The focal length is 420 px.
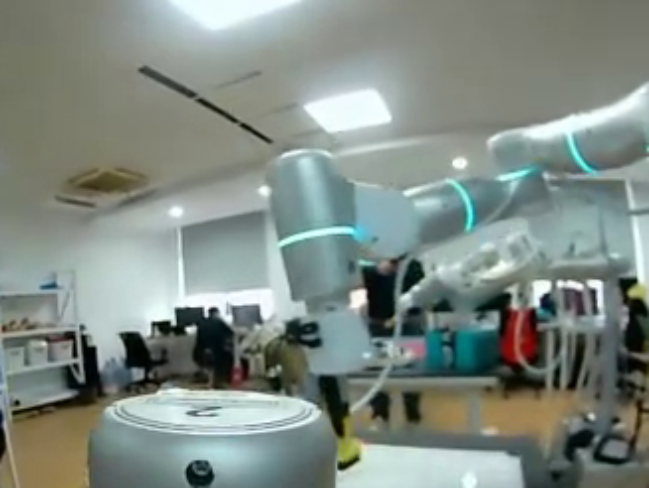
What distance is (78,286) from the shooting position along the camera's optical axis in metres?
4.739

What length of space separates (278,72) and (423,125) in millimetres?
1630

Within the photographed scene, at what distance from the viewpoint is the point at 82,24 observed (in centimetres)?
181.7

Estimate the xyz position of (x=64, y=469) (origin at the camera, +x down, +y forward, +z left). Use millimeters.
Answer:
(1507, 2166, 1756)

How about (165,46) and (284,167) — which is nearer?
(284,167)

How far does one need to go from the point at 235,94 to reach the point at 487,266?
2.242 meters

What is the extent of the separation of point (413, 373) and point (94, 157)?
3.461 m

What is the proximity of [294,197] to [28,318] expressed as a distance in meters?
5.057

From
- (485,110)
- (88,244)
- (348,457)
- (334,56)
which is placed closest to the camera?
(348,457)

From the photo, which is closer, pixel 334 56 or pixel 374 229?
pixel 374 229

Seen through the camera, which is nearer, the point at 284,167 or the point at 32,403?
the point at 284,167

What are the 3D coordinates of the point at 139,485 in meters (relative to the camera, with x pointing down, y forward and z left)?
(0.041, 0.059, 0.031)

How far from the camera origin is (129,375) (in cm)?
501.7

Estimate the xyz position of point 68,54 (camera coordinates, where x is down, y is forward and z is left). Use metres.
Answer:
(-1.254, 2.024, 1.400)

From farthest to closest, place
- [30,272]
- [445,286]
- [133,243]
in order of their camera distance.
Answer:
1. [133,243]
2. [30,272]
3. [445,286]

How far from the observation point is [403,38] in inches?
97.46

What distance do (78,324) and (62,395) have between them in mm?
944

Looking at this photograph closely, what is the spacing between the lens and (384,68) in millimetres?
2849

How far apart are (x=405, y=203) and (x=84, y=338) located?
5185 mm

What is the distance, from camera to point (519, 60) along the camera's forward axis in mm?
2625

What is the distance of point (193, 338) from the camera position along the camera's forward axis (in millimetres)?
5503

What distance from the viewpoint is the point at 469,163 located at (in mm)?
4575

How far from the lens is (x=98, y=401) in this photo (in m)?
4.428
